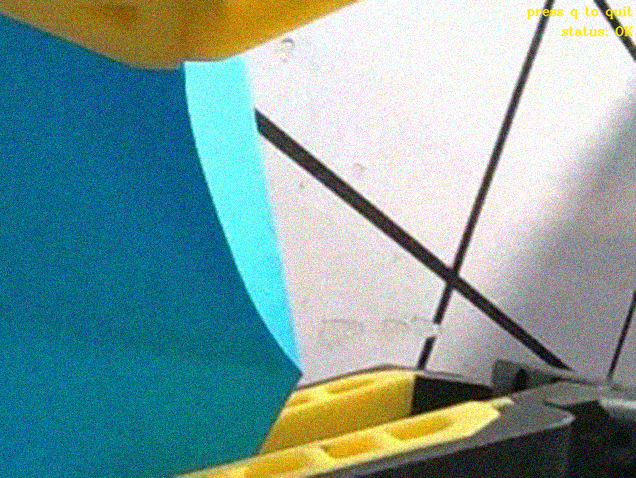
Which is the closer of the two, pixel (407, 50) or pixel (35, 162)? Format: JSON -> {"answer": "pixel (35, 162)"}
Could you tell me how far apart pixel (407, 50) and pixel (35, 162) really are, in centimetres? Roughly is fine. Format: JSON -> {"answer_cm": 14}
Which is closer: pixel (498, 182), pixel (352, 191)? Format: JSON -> {"answer": "pixel (352, 191)"}
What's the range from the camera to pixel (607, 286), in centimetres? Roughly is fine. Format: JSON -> {"answer_cm": 33}
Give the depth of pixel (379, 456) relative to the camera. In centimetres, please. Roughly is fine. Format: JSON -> {"answer_cm": 13}
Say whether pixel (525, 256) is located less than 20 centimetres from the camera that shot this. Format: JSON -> {"answer": false}
